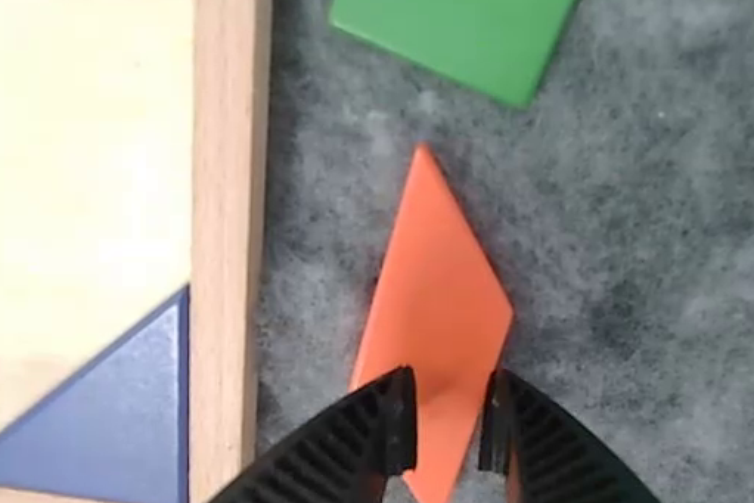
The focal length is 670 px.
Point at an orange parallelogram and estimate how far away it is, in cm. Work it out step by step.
Pixel: (437, 278)
Edges: (368, 317), (500, 354)
Apparent size = sqrt((500 - 368)^2 + (354 - 317)^2) = 137 px
Physical size ≈ 2.6 cm
Depth = focal length * physical size / apparent size = 670 * 2.6 / 137 = 12.7 cm
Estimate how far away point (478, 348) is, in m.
0.129
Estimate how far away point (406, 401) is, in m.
0.118
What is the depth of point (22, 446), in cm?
13.8
